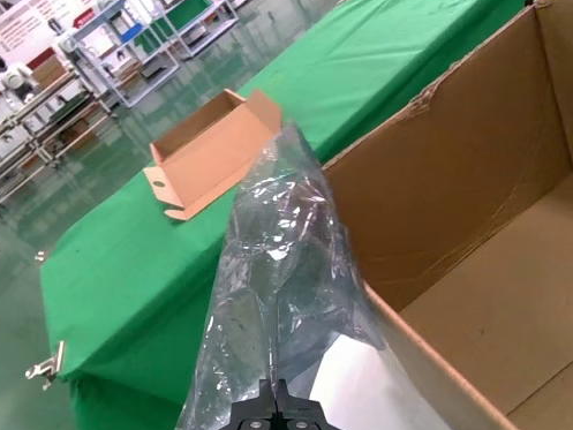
* **measured depth of the spot at (97, 179) (cm):** 493.6
* **the spot at (61, 254) vs the spot at (407, 384) depth delta (cm):** 69.1
* **nearer item, the spot at (419, 107) vs the tan tray seen at (212, 151):** spot at (419, 107)
* **the spot at (255, 48) depth value (cm):** 551.2
* **distance from the tan tray seen at (212, 151) to the spot at (513, 9) (cm):** 64.4
* **range the spot at (97, 179) to the spot at (422, 5) (cm):** 461.6
